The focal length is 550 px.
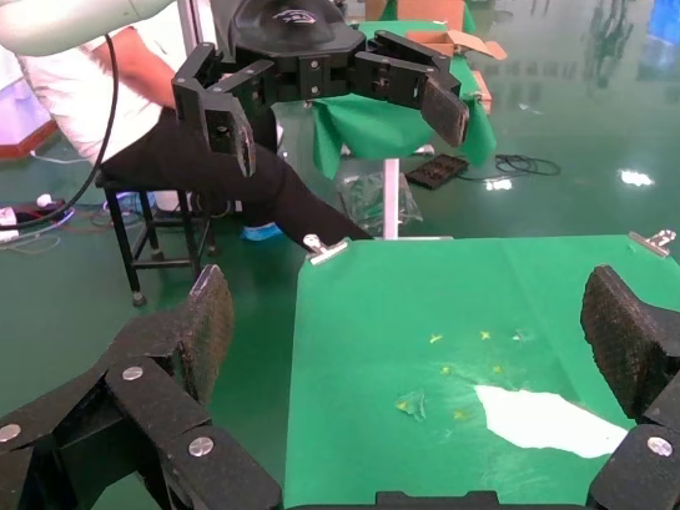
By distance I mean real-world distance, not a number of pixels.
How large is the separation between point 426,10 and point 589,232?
50.02 inches

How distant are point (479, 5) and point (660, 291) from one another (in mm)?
5129

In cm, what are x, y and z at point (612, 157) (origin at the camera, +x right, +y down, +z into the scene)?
(134.8, -48.2, 261.1)

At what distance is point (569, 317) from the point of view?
74.1 centimetres

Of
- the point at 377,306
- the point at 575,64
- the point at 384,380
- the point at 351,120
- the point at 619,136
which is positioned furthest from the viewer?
the point at 575,64

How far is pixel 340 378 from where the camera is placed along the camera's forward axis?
66.9 cm

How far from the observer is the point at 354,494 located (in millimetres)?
542

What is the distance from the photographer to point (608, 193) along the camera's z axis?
234.2 cm

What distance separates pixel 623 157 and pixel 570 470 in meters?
2.465

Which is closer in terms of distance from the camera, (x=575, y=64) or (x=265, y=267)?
(x=265, y=267)

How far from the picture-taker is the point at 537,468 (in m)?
0.553

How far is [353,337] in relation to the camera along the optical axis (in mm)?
726

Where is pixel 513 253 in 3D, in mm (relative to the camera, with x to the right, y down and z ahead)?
(282, -2, 871)

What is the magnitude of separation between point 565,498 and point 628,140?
2.709 metres

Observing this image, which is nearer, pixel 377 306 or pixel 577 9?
pixel 377 306

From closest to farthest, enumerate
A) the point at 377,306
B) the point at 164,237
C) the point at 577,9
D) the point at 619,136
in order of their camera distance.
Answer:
1. the point at 377,306
2. the point at 164,237
3. the point at 619,136
4. the point at 577,9

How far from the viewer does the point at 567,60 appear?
149.02 inches

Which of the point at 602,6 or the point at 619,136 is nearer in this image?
the point at 619,136

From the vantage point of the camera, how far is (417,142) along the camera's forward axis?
182.0 centimetres

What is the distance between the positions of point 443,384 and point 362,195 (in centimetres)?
188.4

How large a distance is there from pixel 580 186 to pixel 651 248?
167.9 cm

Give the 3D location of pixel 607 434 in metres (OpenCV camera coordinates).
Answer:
(0.293, 0.197, 0.582)

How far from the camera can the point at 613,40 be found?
414.1 cm
